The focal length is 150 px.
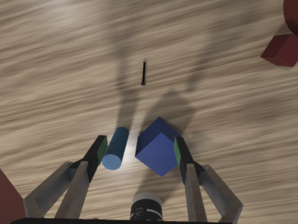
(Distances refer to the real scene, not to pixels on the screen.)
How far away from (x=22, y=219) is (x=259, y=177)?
352 millimetres

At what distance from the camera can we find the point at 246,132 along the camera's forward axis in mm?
250

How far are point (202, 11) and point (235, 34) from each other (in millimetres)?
53

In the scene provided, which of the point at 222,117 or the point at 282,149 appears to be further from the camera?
the point at 282,149

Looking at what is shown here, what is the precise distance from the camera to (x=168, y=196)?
30.6 centimetres

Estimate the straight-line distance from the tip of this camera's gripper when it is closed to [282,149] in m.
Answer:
0.26

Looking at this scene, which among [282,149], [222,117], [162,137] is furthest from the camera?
[282,149]

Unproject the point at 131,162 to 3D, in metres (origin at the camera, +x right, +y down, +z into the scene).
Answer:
(-0.033, 0.092, 0.275)

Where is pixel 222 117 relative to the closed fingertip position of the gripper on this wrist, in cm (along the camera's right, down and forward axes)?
(12.8, -2.7, 5.5)

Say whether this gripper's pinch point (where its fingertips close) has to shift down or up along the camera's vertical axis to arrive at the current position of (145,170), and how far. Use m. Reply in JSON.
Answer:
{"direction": "down", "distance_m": 0.072}

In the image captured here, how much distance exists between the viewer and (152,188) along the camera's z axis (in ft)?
0.98

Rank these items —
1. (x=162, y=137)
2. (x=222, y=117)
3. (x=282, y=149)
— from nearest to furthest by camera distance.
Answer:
(x=162, y=137), (x=222, y=117), (x=282, y=149)

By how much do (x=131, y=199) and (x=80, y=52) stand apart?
0.942 ft

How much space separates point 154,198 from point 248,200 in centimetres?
19.5

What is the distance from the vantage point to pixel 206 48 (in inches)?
8.03

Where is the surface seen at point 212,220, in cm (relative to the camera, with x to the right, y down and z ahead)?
(14.0, 23.8, 33.1)

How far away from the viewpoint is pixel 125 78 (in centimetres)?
22.0

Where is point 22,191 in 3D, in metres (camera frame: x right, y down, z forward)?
(-0.256, 0.161, 0.304)

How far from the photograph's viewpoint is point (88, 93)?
0.749ft

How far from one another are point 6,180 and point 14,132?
1528 millimetres

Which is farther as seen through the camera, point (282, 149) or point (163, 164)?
point (282, 149)

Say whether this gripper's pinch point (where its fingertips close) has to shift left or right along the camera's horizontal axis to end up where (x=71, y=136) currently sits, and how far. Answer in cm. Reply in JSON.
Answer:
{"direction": "left", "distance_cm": 12.3}

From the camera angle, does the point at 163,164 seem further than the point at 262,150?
No

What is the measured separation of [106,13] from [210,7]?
0.427 ft

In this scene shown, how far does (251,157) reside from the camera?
269 mm

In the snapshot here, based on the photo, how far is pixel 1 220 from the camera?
4.801 ft

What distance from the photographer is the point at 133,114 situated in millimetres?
240
